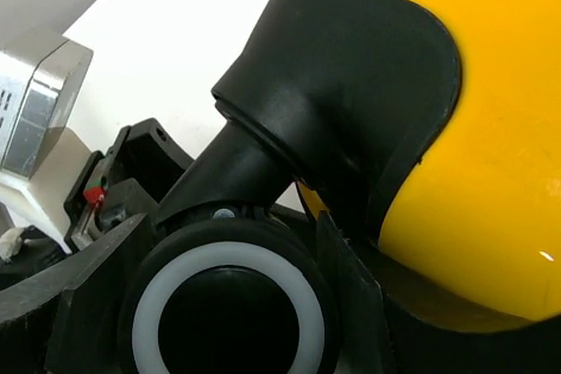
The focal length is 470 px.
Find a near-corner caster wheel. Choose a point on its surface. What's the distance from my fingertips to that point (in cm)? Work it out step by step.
Where the fingertips would meet: pixel (234, 224), depth ≈ 14.9 cm
Near-corner caster wheel: pixel (228, 323), depth ≈ 10.5 cm
Forward = object depth - fingertip depth = 10.5 - 14.9 = -4.4 cm
Right of the fingertips ≈ 0.0 cm
Down from the fingertips ≈ 1.6 cm
Distance = √(forward² + right² + down²) = √((-4.4)² + 0.0² + 1.6²) = 4.7 cm
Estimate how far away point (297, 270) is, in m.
0.105
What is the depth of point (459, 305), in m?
0.077
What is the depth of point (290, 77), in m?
0.121
